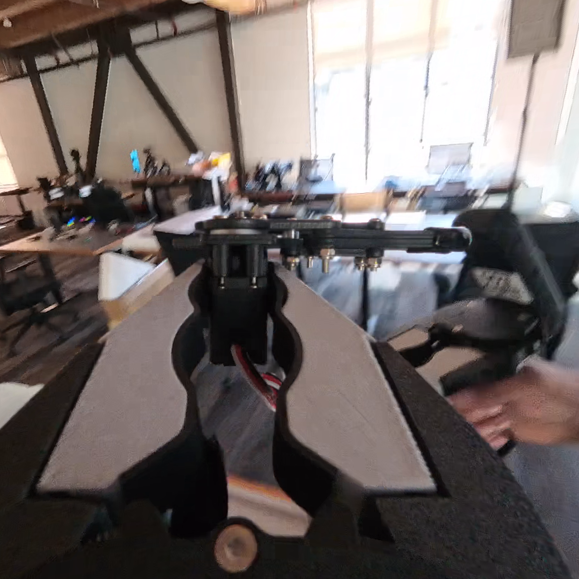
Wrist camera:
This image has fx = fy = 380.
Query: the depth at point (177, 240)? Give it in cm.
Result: 76.9
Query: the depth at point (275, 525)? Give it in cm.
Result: 36.4
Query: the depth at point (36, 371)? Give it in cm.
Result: 257.9
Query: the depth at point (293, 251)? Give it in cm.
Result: 13.2
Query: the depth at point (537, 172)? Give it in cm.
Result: 549.9
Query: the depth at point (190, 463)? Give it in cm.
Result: 6.9
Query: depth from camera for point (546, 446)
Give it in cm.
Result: 188.6
